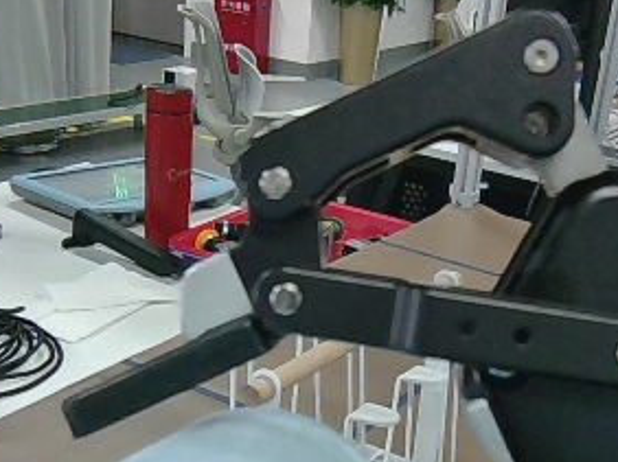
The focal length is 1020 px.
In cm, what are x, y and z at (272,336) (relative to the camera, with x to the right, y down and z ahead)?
(-0.6, 1.8, 17.4)

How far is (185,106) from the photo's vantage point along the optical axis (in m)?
1.392

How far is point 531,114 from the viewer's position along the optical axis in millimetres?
173

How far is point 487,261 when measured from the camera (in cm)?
127.3

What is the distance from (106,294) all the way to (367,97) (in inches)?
44.80

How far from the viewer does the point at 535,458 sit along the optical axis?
0.556ft

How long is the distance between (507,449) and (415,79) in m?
0.064

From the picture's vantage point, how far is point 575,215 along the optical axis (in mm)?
170

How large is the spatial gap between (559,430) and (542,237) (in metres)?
0.033

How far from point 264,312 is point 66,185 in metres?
1.451

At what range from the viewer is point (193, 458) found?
0.555ft

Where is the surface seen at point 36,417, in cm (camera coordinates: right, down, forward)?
(-22.3, 15.3, 83.2)

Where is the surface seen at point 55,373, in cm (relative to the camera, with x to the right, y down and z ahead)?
(-26.6, 15.0, 107.4)

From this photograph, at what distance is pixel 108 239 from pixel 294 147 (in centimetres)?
125.3

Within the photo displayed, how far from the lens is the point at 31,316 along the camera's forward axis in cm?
119.6

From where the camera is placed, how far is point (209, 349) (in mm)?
171

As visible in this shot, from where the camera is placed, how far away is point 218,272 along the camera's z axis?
0.575ft
